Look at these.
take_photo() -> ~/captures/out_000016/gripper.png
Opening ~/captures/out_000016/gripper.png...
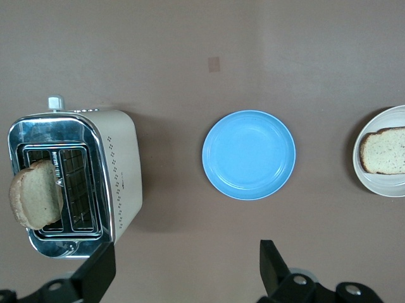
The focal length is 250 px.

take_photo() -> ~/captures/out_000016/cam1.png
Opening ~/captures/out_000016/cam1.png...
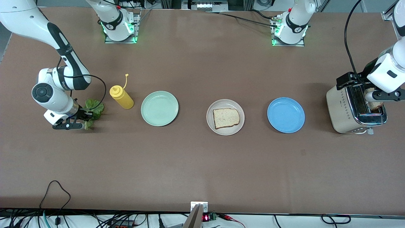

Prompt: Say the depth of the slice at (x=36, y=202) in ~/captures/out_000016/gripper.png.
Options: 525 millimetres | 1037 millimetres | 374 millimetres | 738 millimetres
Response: 374 millimetres

